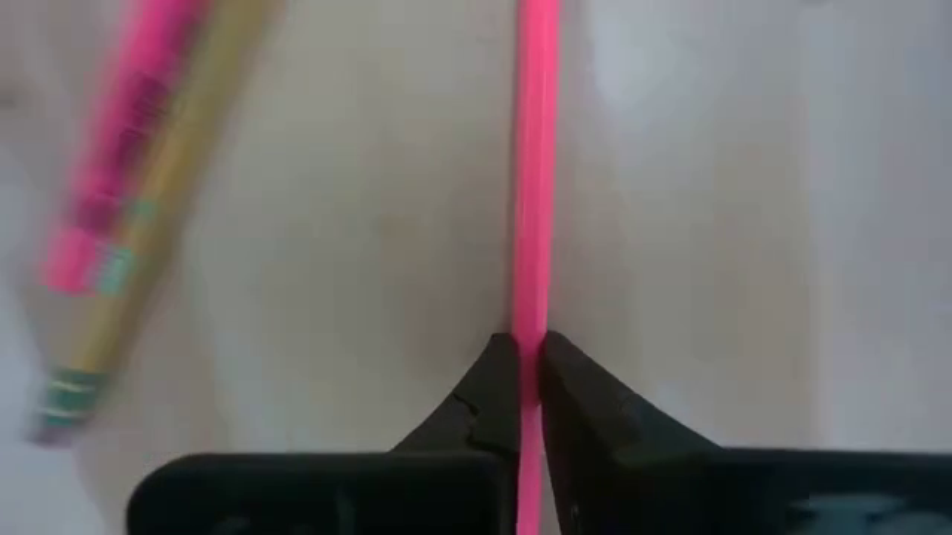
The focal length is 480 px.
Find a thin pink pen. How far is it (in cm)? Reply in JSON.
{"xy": [537, 106], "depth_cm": 9.6}
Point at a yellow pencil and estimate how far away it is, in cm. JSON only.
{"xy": [180, 150], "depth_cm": 9.5}
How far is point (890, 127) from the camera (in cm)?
10.1
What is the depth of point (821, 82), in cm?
9.9
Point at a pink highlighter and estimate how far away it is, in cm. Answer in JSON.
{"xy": [159, 39], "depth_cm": 9.1}
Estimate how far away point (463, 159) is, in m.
0.098
